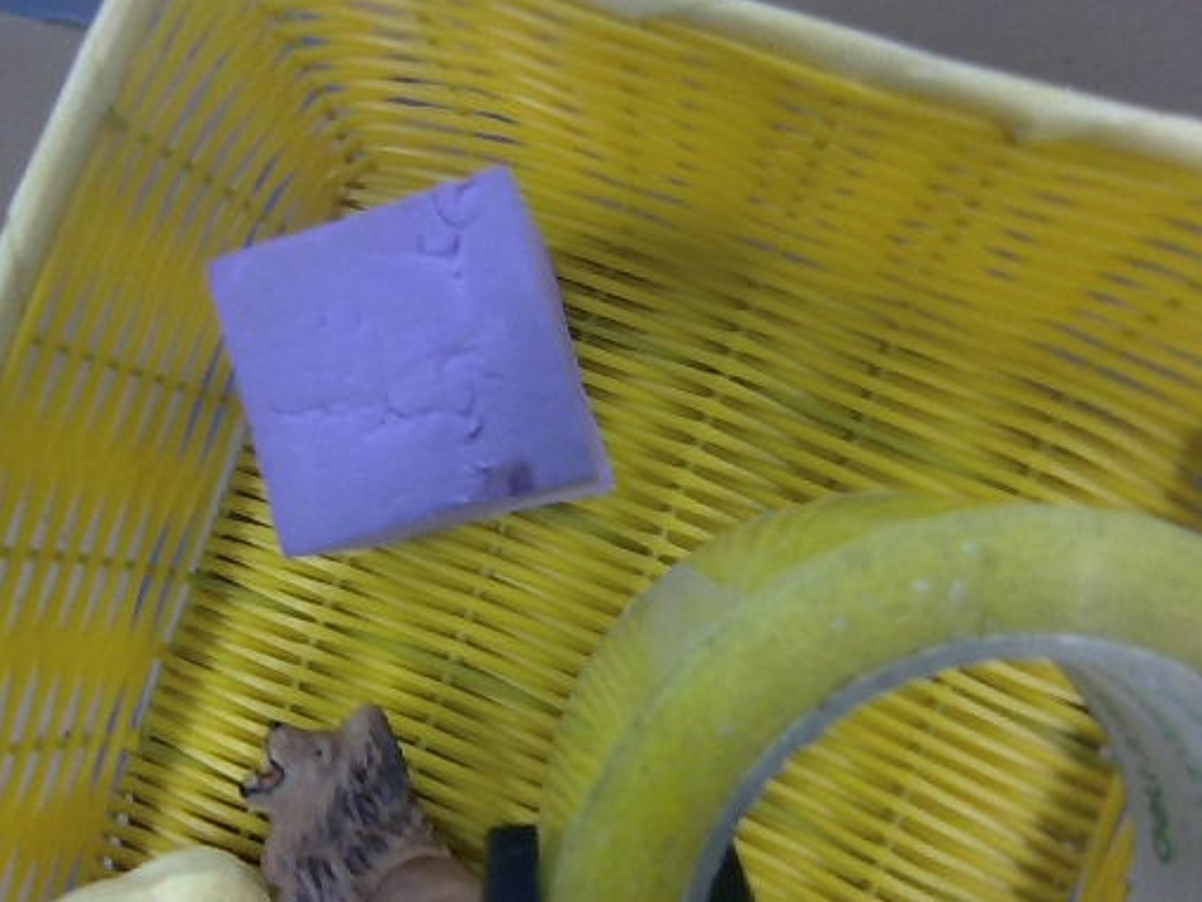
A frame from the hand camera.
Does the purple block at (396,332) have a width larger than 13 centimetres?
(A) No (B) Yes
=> A
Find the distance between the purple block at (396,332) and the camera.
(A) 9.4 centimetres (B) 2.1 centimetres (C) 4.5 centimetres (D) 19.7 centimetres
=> D
